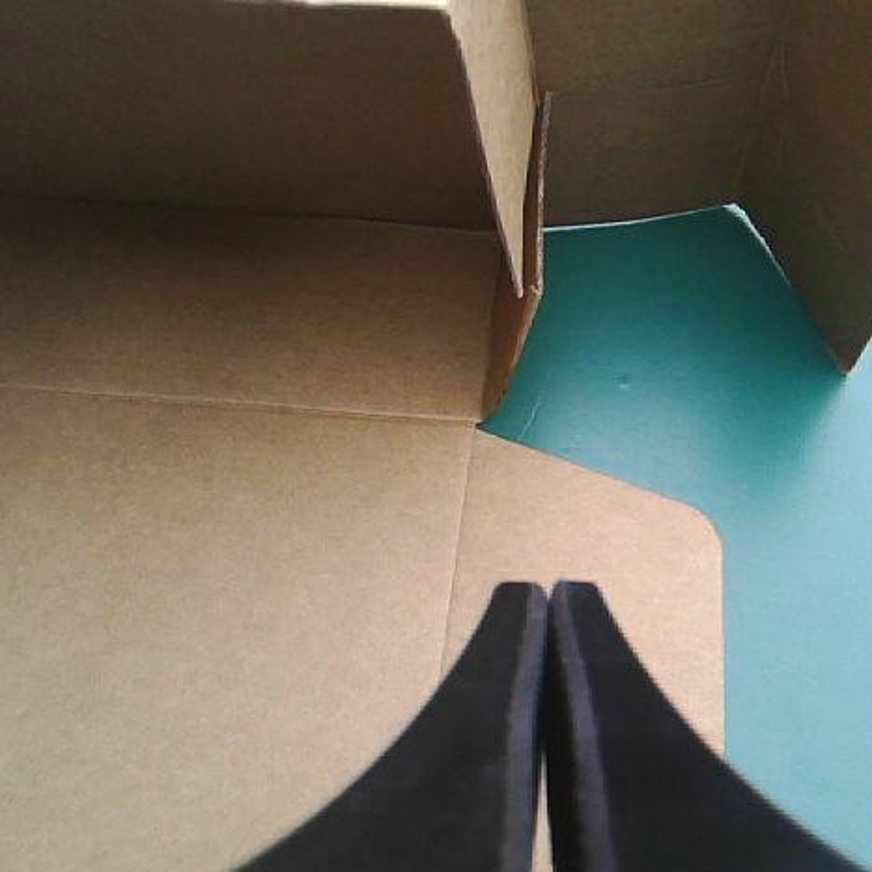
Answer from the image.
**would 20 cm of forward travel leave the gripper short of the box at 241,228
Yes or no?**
Yes

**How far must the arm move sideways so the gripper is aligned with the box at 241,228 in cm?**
13 cm to the left.

